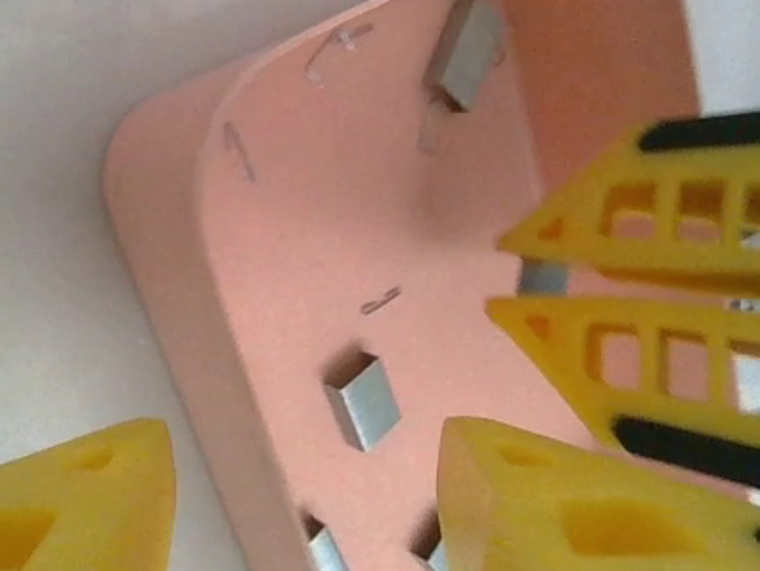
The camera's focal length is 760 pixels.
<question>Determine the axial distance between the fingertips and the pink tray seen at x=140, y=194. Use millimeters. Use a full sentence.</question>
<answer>The axial distance from the jaws to the pink tray seen at x=140, y=194 is 28 millimetres.</answer>
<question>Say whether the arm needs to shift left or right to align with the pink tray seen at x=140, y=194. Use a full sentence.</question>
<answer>Relative to my fingers, the pink tray seen at x=140, y=194 is on my left.</answer>
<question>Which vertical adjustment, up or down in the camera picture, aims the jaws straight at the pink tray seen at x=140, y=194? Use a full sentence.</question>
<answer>Judging by the wrist camera, the tool tip reaches alignment with the pink tray seen at x=140, y=194 by moving up.</answer>
